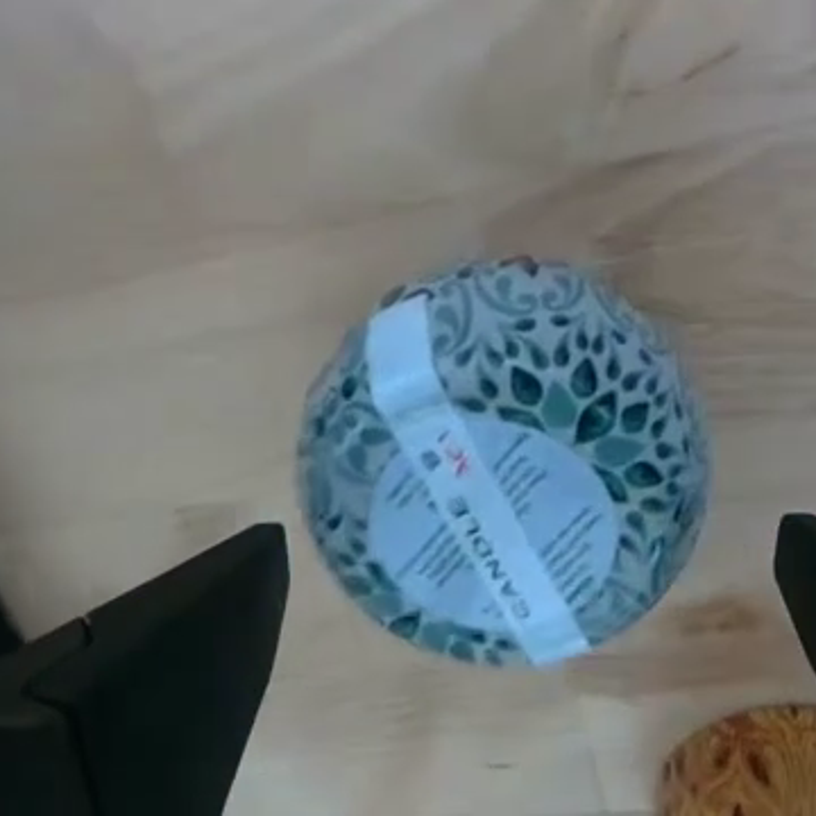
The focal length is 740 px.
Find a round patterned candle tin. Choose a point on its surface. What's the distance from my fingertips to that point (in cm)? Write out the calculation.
Where the fingertips would meet: at (527, 542), depth ≈ 11.0 cm
Round patterned candle tin: at (502, 445), depth ≈ 9.8 cm
Ahead = object depth - fingertip depth = 9.8 - 11.0 = -1.2 cm
Right of the fingertips ≈ -0.4 cm
Down from the fingertips ≈ -1.5 cm
Total distance = sqrt(ahead^2 + right^2 + down^2) = sqrt((-1.2)^2 + (-0.4)^2 + (-1.5)^2) = 2.0 cm
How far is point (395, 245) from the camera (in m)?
0.131
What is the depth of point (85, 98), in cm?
13.0
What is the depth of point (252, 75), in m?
0.123
